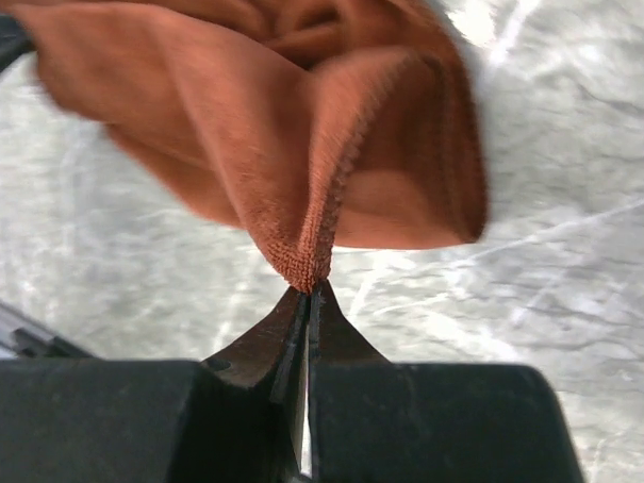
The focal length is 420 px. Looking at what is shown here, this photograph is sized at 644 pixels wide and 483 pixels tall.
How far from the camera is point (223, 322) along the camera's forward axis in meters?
0.327

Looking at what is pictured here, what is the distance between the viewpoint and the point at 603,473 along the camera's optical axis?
0.682 ft

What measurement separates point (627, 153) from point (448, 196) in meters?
0.070

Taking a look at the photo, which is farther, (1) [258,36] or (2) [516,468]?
(1) [258,36]

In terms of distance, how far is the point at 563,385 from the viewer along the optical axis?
204 millimetres

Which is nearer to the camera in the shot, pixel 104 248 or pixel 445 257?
pixel 445 257

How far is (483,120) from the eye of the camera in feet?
0.601

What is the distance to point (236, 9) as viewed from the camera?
0.687 ft

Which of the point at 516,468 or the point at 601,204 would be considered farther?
the point at 601,204

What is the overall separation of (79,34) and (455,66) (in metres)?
0.176

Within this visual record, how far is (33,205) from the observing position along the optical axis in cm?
42.7

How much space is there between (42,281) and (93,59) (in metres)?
0.369

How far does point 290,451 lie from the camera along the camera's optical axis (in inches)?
2.79

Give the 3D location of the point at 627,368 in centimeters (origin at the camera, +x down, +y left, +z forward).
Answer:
(5.7, -13.8, 18.6)

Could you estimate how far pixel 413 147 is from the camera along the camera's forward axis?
0.611 ft

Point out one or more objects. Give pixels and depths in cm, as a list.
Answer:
- hem [308,260]: 13.8 cm

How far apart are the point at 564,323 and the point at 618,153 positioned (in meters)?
0.080

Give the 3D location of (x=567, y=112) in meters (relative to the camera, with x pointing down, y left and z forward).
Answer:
(-0.052, -0.100, 0.166)
